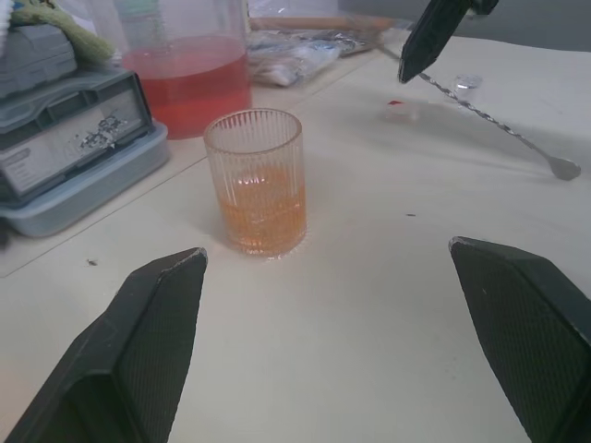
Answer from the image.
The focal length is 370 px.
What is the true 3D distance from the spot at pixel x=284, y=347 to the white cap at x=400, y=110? 34.0 cm.
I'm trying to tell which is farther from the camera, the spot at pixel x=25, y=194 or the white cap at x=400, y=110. The white cap at x=400, y=110.
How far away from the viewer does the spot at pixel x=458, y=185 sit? 33.5 cm.
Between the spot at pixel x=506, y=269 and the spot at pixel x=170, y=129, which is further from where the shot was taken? The spot at pixel x=170, y=129.
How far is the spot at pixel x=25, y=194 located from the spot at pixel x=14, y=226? 3.0 cm.
